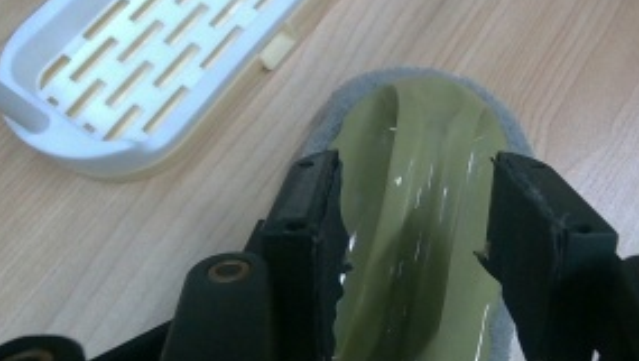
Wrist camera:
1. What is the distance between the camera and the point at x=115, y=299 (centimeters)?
18.0 cm
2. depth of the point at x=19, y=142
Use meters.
0.199 m
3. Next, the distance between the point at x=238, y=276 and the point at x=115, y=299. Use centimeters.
12.4 cm
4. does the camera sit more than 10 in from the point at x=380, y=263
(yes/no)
no
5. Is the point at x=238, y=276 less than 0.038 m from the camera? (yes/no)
no
